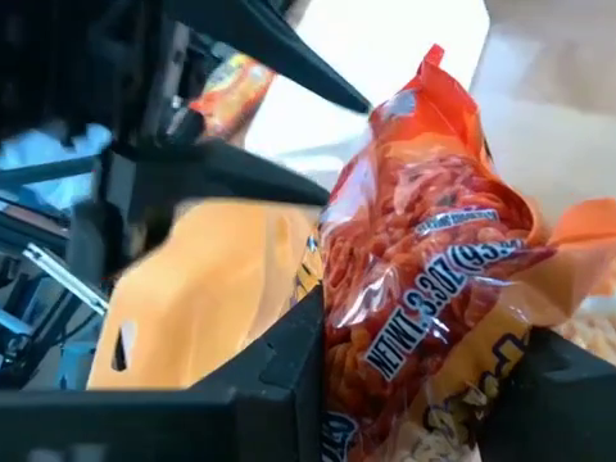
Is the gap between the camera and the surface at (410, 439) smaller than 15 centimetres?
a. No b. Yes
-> b
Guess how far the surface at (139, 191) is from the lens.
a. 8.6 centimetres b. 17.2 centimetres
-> b
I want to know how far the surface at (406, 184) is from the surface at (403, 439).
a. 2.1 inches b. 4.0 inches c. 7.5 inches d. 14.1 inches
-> a
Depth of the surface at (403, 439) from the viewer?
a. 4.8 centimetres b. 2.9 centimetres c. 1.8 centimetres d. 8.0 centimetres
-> d
